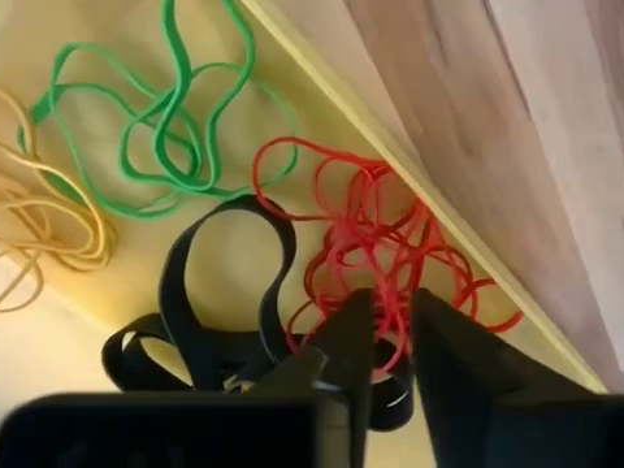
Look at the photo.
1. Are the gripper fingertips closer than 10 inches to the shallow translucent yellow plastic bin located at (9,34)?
Yes.
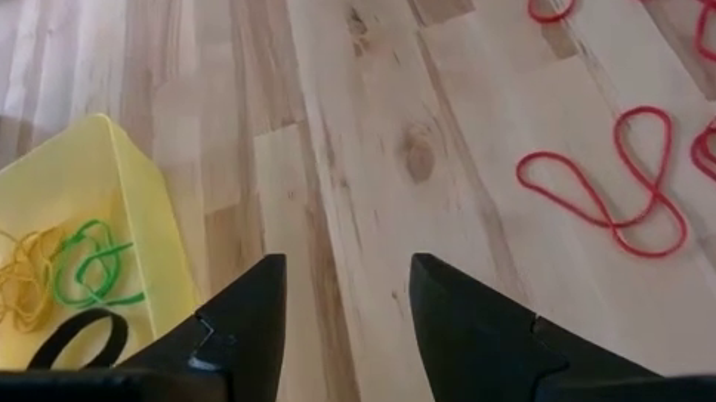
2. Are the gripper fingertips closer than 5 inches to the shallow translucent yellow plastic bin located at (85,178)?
No.
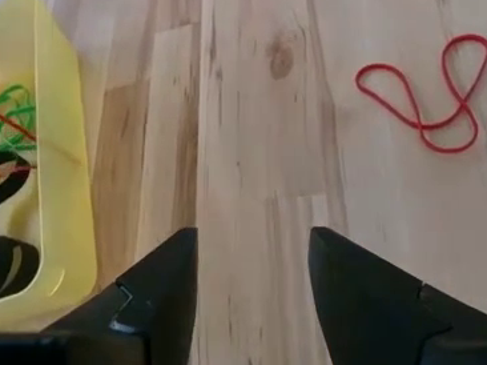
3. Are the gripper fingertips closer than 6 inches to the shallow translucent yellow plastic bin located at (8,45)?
No.
